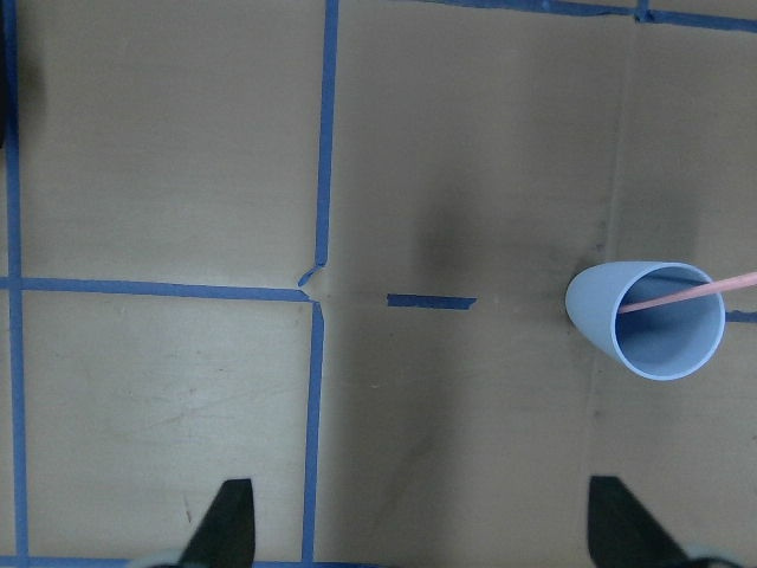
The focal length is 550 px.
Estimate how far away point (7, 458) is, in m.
0.451
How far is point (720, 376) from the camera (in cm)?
47.9
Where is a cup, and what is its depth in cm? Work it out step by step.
Pixel: (664, 342)
Edge pixels: (645, 262), (645, 376)
Apparent size = 376 − 262 = 114 px
True size ≈ 7.8 cm
Depth = focal length × true size ÷ apparent size = 550 × 7.8 ÷ 114 = 37.6 cm
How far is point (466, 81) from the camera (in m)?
0.433
